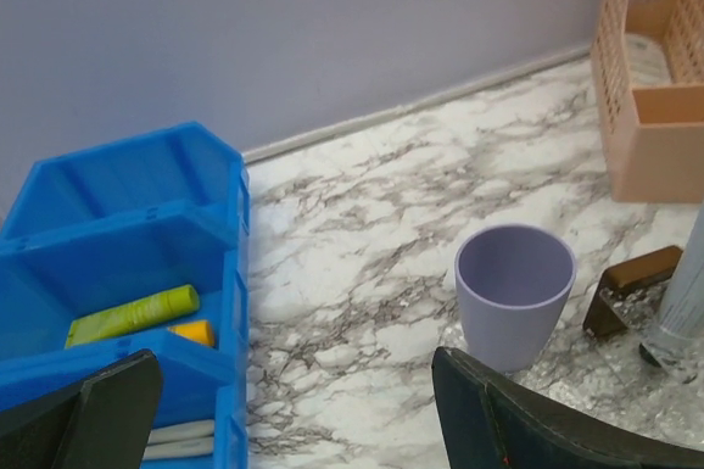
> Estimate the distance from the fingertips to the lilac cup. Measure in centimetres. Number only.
27.3
